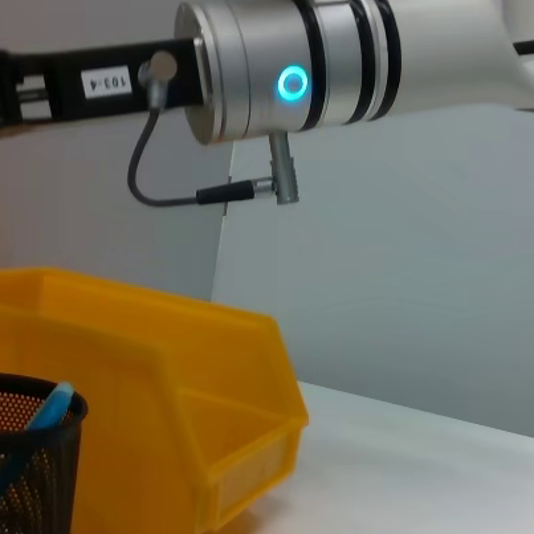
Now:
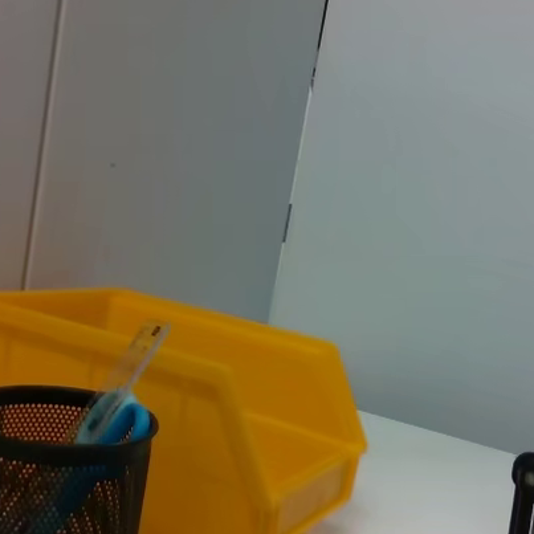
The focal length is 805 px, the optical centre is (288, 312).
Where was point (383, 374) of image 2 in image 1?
[326, 346]
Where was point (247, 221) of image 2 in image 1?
[184, 195]
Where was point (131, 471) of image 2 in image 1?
[61, 456]
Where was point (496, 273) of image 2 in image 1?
[434, 242]
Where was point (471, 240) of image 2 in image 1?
[409, 210]
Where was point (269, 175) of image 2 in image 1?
[205, 147]
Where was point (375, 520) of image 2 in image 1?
[318, 491]
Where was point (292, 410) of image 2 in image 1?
[232, 386]
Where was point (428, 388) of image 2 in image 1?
[371, 359]
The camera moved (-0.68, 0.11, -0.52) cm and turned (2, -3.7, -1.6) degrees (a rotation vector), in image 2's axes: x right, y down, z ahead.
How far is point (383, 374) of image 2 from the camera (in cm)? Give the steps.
Match in image 1: (326, 346)
Lens distortion: small
Corrected for the turn = (326, 346) rotated by (-2, 3.7, 1.6) degrees = (377, 376)
Disparity in x = 377 - 383 = -6 px, too small to triangulate
Depth ~ 91.0 cm
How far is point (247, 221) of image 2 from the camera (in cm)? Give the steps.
Match in image 1: (184, 195)
Lens distortion: small
Corrected for the turn = (184, 195) rotated by (-2, 3.7, 1.6) degrees = (240, 222)
Disparity in x = 240 - 247 = -7 px, too small to triangulate
Depth ~ 82.1 cm
